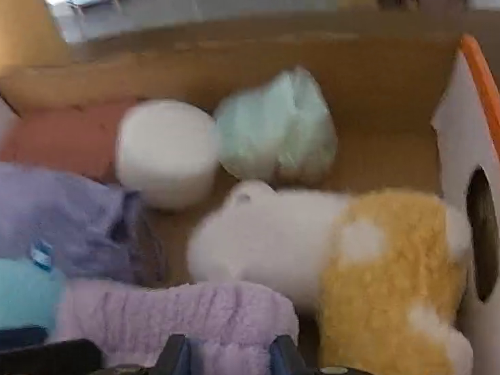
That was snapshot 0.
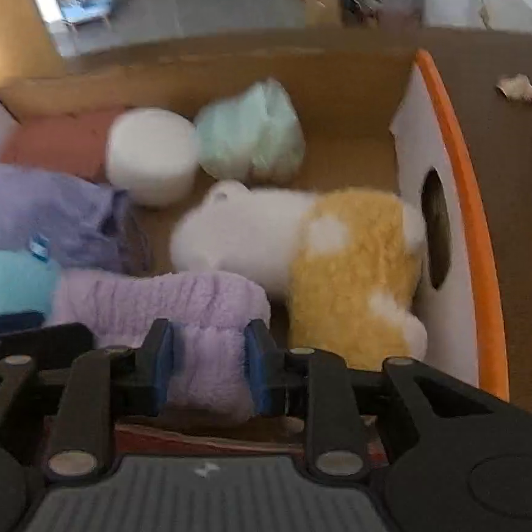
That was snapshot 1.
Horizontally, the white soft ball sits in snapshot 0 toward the left.
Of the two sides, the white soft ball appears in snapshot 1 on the left.
